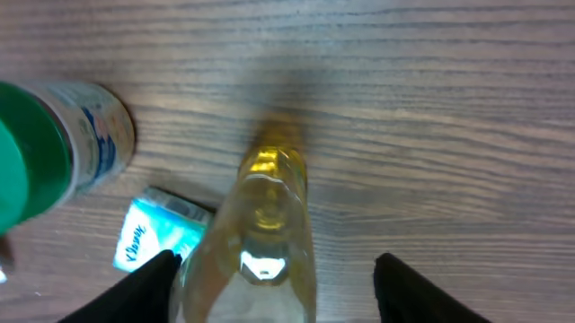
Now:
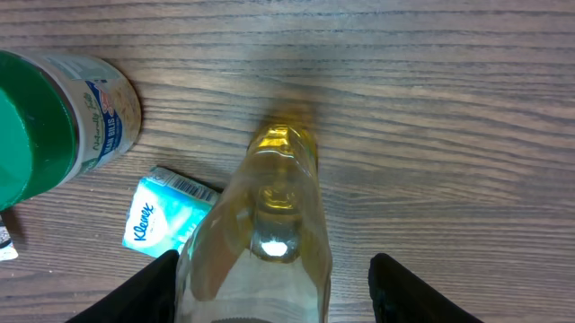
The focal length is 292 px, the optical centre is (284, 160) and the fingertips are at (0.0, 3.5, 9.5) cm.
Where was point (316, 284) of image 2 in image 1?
[302, 306]
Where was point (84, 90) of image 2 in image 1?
[79, 116]
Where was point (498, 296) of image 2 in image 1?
[485, 310]
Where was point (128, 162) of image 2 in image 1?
[121, 183]
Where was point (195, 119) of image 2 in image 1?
[187, 141]
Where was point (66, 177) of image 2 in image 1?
[59, 201]
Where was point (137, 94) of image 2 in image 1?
[131, 117]
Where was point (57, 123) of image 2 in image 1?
[52, 150]
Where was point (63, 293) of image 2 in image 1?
[50, 316]
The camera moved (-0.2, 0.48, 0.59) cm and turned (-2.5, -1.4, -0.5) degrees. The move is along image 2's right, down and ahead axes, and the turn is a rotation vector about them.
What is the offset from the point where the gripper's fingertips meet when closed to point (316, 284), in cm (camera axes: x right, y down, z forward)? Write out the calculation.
In image 1: (302, 306)
Lens distortion: small
With the camera's turn undone = (302, 306) rotated by (2.5, 1.4, 0.5) degrees = (308, 291)
Shift in x = 308 − 316 = -8 px, too small to triangulate
Estimated depth ≈ 8.3 cm
Right of the camera = (x − centre x) × depth / focal length = (316 − 284) × 8.3 / 292 = 0.9 cm
Down from the camera = (y − centre y) × depth / focal length = (284 − 160) × 8.3 / 292 = 3.5 cm
From the fingertips = (right, down, depth) − fingertips = (0.9, 3.5, 8.3) − (0.0, 3.5, 9.5) = (0.9, 0.0, -1.2) cm
If I closed now, would that point be between the fingertips? yes
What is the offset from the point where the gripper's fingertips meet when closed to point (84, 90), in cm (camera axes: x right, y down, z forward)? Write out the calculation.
In image 1: (79, 116)
Lens distortion: small
With the camera's turn undone = (79, 116) rotated by (2.5, 1.4, 0.5) degrees = (88, 102)
Shift in y = 102 − 90 = 12 px
Pixels from centre = 102 − 160 = -58 px
Depth = (focal length × move down − pixels from centre × move ahead) / shift = (292 × 0.48 − (-58) × 0.59) / 12 = (140.16 − (-34.22)) / 12 = 174.38 / 12 = 14.5 cm
Right of the camera ≈ -10.1 cm
Down from the camera ≈ -3.5 cm
From the fingertips = (right, down, depth) − fingertips = (-10.1, -3.5, 14.5) − (0.0, 3.5, 9.5) = (-10.1, -7.0, 5.0) cm
If I closed now, would that point be between the fingertips? no
